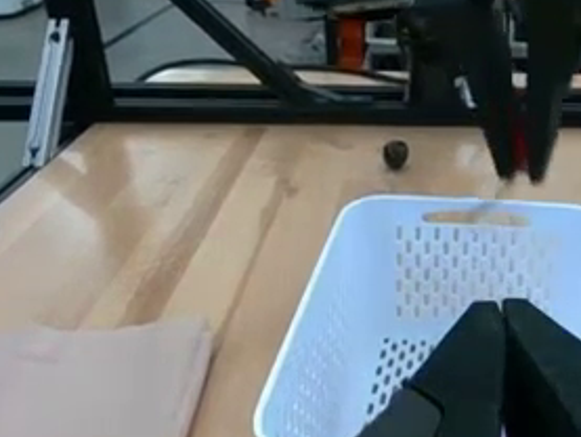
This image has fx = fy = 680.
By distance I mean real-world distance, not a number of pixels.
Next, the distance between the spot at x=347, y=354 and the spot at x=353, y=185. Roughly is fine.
around 27 centimeters
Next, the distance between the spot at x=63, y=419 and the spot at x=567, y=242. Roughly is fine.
around 29 centimeters
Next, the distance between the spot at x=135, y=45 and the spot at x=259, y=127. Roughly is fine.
around 339 centimeters
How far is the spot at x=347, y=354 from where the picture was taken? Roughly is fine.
around 37 centimeters
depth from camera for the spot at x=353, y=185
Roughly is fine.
around 61 centimeters
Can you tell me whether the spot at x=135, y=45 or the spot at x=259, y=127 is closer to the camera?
the spot at x=259, y=127
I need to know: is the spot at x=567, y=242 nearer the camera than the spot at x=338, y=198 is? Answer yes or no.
yes
